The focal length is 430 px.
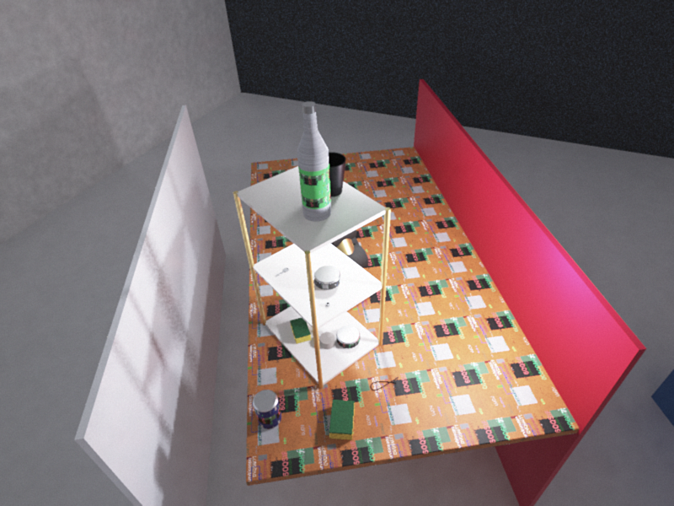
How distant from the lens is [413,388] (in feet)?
4.687

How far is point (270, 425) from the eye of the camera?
4.339 feet

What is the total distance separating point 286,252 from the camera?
150.1cm

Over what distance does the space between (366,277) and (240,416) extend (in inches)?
45.87

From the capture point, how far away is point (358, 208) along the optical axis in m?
1.184

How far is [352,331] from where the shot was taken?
155.5 centimetres

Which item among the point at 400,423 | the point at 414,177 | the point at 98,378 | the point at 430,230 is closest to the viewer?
the point at 98,378

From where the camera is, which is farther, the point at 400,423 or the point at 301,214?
the point at 400,423

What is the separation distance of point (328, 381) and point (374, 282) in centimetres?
37.8

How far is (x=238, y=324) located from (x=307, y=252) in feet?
5.389

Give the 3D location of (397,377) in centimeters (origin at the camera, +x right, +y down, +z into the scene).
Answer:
(20.2, 41.7, 145.8)

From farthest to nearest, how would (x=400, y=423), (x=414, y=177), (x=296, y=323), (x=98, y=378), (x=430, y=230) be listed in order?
1. (x=414, y=177)
2. (x=430, y=230)
3. (x=296, y=323)
4. (x=400, y=423)
5. (x=98, y=378)

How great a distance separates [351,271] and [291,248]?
0.786 feet

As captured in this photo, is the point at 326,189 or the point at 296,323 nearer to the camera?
the point at 326,189

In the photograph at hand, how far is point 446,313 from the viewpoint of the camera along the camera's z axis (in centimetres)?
166.6

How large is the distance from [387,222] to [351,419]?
60.6cm

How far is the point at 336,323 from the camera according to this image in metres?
1.631

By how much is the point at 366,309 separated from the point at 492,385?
52.1cm

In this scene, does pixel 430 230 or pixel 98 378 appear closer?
pixel 98 378

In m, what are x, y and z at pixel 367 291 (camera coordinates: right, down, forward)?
(0.096, 0.119, 1.350)

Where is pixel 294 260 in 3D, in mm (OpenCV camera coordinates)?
(-144, 24, 1470)

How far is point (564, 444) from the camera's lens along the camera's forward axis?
1397 millimetres

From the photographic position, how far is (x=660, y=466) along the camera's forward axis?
1.882m
